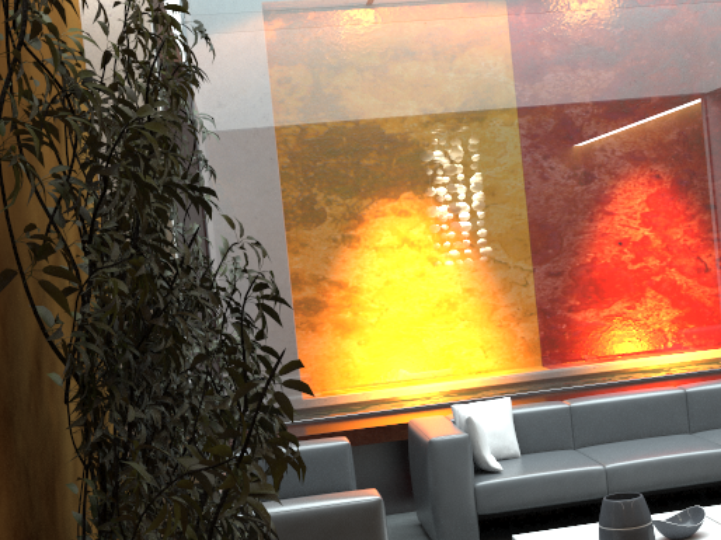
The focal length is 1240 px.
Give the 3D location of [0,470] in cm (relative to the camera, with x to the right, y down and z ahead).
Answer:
(-70, 39, 252)

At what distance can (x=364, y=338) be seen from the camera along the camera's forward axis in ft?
28.1

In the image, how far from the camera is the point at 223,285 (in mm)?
8482

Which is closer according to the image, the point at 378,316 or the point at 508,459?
the point at 508,459

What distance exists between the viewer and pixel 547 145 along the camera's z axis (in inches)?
341

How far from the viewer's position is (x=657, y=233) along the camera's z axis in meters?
8.74

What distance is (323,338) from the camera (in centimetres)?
854

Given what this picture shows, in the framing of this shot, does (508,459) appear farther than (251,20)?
No

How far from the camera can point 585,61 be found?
8.69 meters

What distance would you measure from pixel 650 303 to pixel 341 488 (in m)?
2.91

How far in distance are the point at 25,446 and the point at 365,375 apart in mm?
5822

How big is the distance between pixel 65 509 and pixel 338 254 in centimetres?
540

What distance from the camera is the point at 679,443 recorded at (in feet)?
23.8

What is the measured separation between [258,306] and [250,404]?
1.54 feet

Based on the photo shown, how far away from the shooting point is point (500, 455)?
7.38m

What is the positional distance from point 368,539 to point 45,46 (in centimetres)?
256

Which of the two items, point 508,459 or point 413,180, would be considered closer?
point 508,459

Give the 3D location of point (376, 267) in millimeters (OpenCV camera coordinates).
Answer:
(116, -19, 8569)

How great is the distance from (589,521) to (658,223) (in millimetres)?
2482

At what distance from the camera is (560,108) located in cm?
868

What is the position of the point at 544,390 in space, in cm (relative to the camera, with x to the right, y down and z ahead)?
(130, 85, 867)
